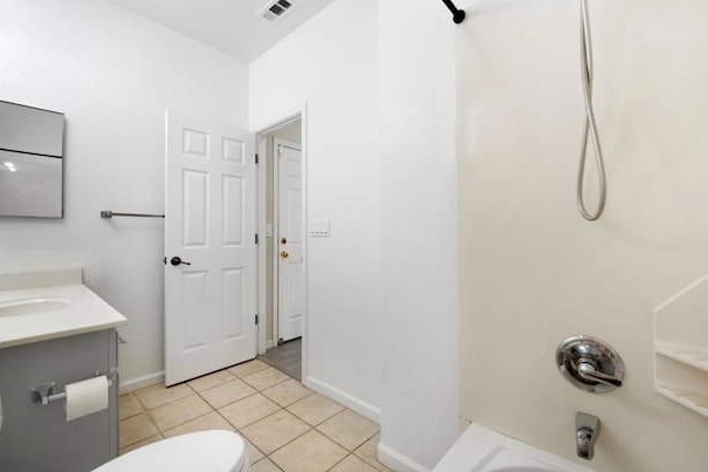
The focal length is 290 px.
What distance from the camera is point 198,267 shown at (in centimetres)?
206

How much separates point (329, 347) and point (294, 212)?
1520 mm

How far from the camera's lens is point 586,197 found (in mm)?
736

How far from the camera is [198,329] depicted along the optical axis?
2051 millimetres

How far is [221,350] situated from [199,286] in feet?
1.73

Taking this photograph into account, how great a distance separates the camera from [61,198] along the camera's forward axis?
579 mm

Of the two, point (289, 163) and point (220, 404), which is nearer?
point (220, 404)

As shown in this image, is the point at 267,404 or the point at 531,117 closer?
the point at 531,117

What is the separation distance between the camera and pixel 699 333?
1.98 ft

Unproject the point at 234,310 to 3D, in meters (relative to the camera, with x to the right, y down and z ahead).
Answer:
(-0.93, 0.58, 2.28)

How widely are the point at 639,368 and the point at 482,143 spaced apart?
710 mm

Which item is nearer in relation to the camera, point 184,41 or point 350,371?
point 184,41

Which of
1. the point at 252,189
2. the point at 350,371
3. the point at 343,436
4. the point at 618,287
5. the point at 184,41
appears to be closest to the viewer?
the point at 618,287

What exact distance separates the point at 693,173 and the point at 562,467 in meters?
0.78

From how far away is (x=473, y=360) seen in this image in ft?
3.04

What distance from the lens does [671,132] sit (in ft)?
2.07

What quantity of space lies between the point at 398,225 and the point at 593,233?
69 cm

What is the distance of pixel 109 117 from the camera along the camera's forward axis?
2.59 ft

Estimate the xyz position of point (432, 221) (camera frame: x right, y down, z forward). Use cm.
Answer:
(32, -6, 117)

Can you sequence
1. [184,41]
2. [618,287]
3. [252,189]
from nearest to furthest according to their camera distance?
[618,287], [184,41], [252,189]

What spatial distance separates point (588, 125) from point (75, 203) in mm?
1206

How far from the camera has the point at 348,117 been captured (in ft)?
6.01

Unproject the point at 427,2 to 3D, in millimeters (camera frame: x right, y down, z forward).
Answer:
(305, -959, 1169)
